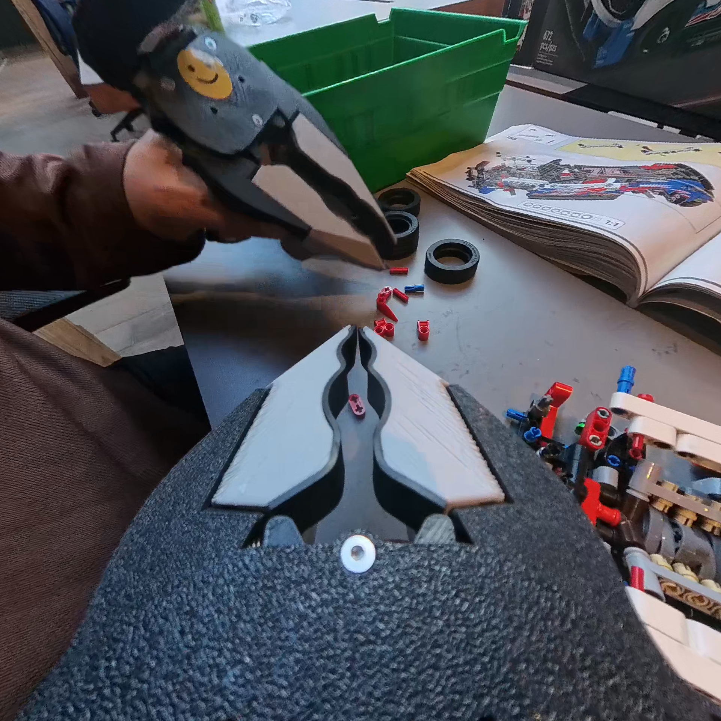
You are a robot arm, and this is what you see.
Say the depth of the green bin near <390, 97>. Answer: 26.8 cm.
Is the point at <181, 174> more in the foreground than the part-built car model near <624, 468>? Answer yes or no. Answer: No.
What depth would a depth sensor at the camera report for the point at <316, 234>? Answer: 18.8 cm.
Compared with the point at <445, 279>, is the point at <153, 347> farther from the camera? Answer yes or no. Answer: Yes.
Determine whether the point at <460, 371> or the point at <13, 144> is closer to the camera. Answer: The point at <460, 371>.
